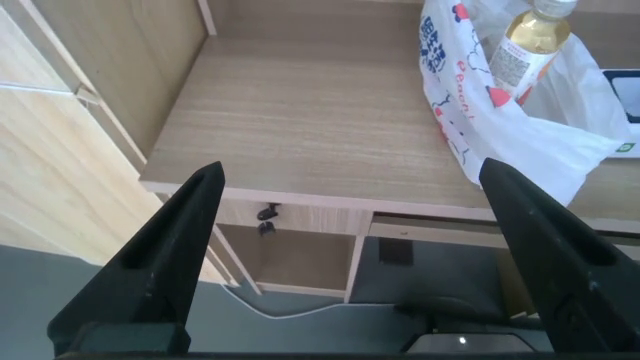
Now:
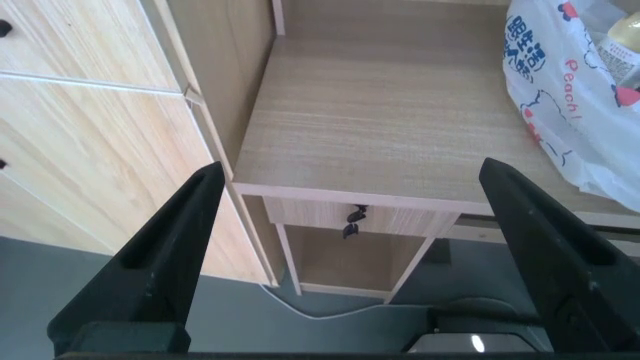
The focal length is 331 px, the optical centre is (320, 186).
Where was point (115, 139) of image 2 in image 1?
[27, 138]
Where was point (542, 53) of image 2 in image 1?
[443, 54]
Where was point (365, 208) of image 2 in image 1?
[275, 206]
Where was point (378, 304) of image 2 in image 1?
[338, 303]
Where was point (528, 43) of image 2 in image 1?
[434, 43]
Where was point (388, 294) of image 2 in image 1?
[344, 293]
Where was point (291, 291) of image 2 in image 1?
[251, 291]
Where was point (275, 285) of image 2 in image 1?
[235, 285]
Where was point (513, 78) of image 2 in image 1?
[428, 77]
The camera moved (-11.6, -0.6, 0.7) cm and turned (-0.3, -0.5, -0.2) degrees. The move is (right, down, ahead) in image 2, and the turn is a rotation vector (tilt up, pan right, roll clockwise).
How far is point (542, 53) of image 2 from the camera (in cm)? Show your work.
Same point in image 1: (443, 54)
Lens distortion: small
With the camera's turn undone = (443, 54) rotated by (0.3, 0.5, 0.2) degrees = (447, 52)
Shift in x = 447 - 542 = -95 px
Pixels from centre = 447 - 320 = 127 px
Depth = (focal length × move right - pixels from centre × move ahead) / shift = (331 × (-11.6) - 127 × 0.7) / (-95) = (-3839.6 - 88.9) / (-95) = -3928.5 / (-95) = 41.4 cm
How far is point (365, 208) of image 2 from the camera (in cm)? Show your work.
Same point in image 1: (275, 206)
Lens distortion: small
With the camera's turn undone = (275, 206) rotated by (0.3, 0.5, 0.2) degrees = (278, 204)
Shift in x = 278 - 365 = -87 px
Pixels from centre = 278 - 320 = -42 px
Depth = (focal length × move right - pixels from centre × move ahead) / shift = (331 × (-11.6) - (-42) × 0.7) / (-87) = (-3839.6 - (-29.4)) / (-87) = -3810.2 / (-87) = 43.8 cm
